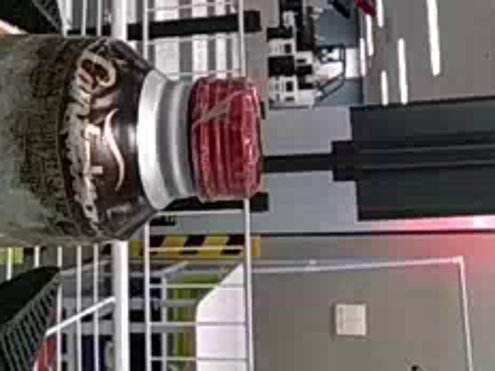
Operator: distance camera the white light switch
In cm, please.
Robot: 191.5
